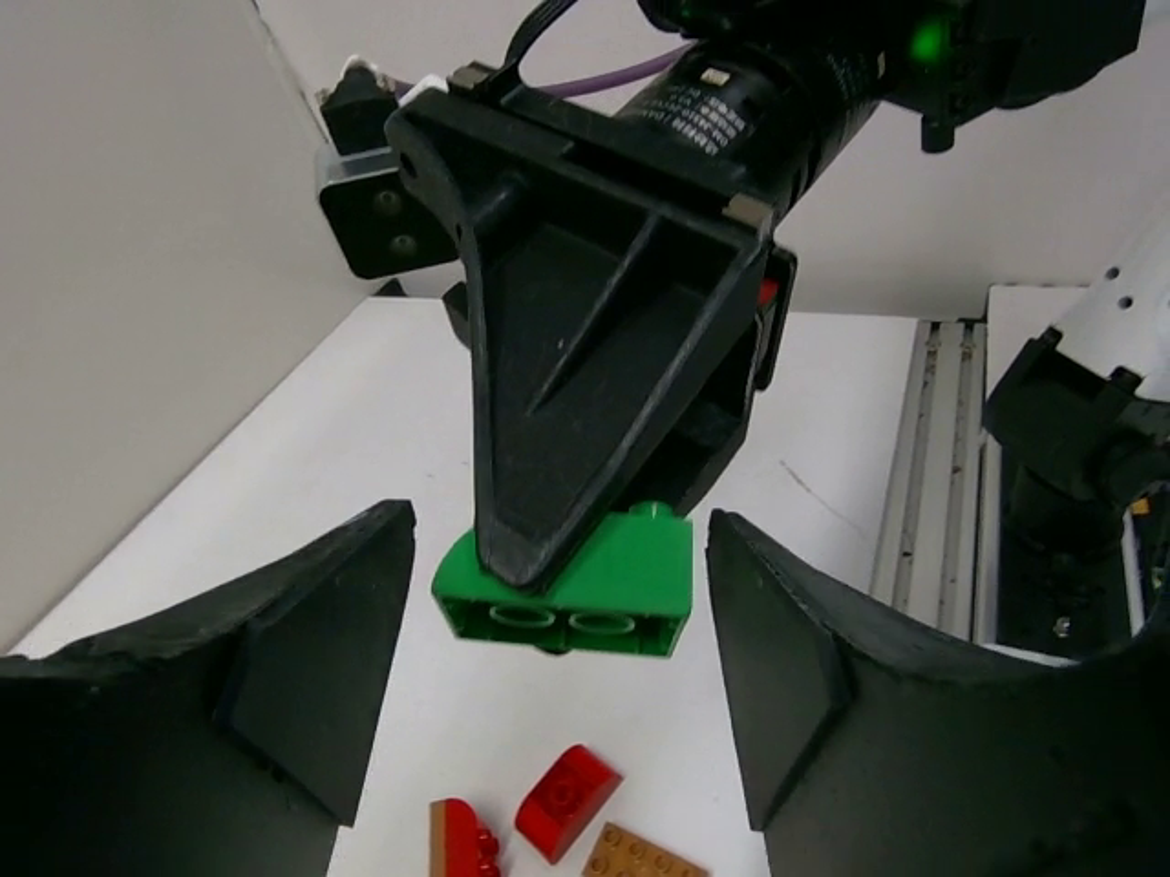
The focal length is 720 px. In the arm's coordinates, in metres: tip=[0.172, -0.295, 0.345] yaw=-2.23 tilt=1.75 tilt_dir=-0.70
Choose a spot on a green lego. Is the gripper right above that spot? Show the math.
Green lego: pixel (571, 576)
Where the gripper would land: (555, 525)
Offset right in the picture ≈ 0.005 m
Offset up in the picture ≈ -0.019 m
Picture right, in the arm's axes = (cos(yaw), sin(yaw)) = (cos(-2.23), sin(-2.23)) = (-0.612, -0.790)
Picture up, in the arm's axes = (-sin(yaw), cos(yaw)) = (0.790, -0.612)
Move = offset right × picture right + offset up × picture up = 0.005 × (-0.612, -0.790) + (-0.019) × (0.790, -0.612) = (-0.018, 0.008) m
New position = tip + move = (0.172, -0.295) + (-0.018, 0.008) = (0.154, -0.287) m
Length of the move = √((-0.018)² + 0.008²) = 0.01970 m
Lined up (within 0.02 m)? 0.01970 < 0.02, so yes
